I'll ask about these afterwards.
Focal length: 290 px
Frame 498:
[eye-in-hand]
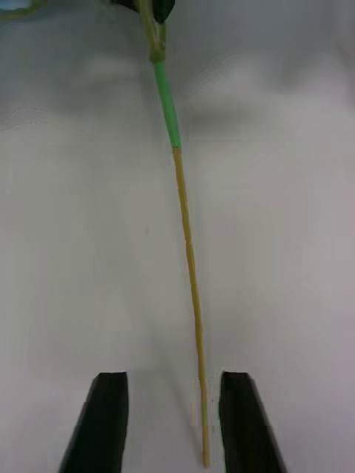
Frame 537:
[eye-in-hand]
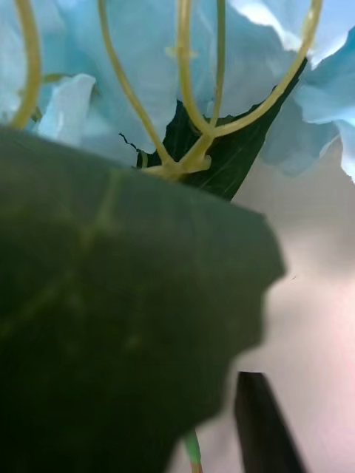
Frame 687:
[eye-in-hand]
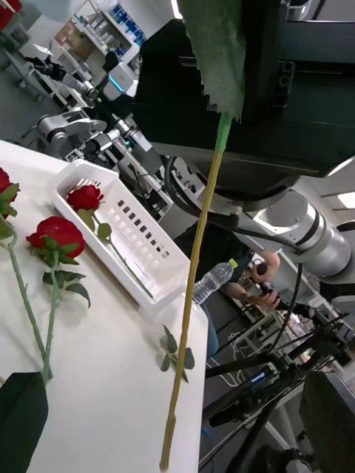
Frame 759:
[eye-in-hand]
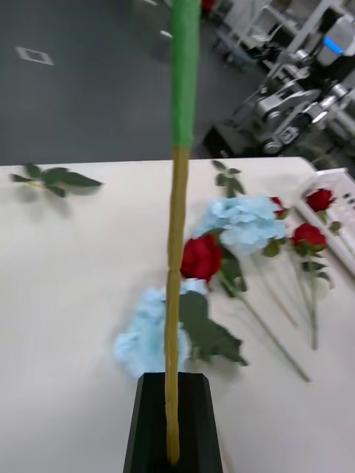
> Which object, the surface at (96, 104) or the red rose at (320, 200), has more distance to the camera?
the surface at (96, 104)
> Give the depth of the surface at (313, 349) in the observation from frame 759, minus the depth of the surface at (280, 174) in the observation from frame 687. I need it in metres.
0.375 m
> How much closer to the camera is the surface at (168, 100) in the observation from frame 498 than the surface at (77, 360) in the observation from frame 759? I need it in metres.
0.195 m
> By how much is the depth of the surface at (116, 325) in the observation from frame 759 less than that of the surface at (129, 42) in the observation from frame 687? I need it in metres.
5.071 m
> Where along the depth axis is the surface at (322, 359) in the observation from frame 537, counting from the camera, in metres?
approx. 0.112 m
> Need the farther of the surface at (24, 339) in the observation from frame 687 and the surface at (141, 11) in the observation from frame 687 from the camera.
the surface at (141, 11) in the observation from frame 687
